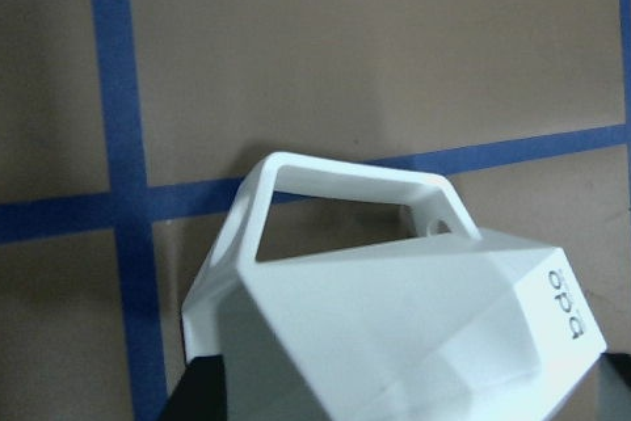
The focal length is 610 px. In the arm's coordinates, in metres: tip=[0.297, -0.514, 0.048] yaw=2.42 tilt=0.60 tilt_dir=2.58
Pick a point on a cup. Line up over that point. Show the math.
Cup: pixel (388, 339)
Spot straight below the gripper: (413, 361)
Error right in the picture: about -0.018 m
Error up in the picture: about 0.013 m
Picture right, in the arm's axes = (cos(yaw), sin(yaw)) = (cos(2.42), sin(2.42)) = (-0.751, 0.661)
Picture up, in the arm's axes = (-sin(yaw), cos(yaw)) = (-0.661, -0.751)
Move = error right * picture right + error up * picture up = -0.018 * (-0.751, 0.661) + 0.013 * (-0.661, -0.751) = (0.005, -0.022) m
Target = tip + move = (0.297, -0.514) + (0.005, -0.022) = (0.302, -0.536) m
Length of the move = sqrt(0.005^2 + (-0.022)^2) = 0.023 m
Lined up before the move (within 0.02 m)? 0.023 >= 0.02, so no
